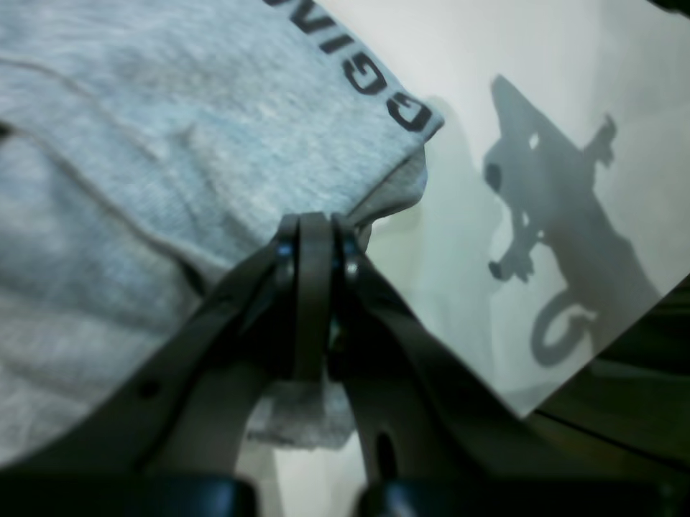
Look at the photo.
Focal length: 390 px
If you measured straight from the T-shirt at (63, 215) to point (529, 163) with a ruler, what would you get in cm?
33.6

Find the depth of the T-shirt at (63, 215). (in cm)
16.1

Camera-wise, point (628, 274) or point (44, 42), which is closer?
point (44, 42)

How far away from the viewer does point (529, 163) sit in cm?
34.1

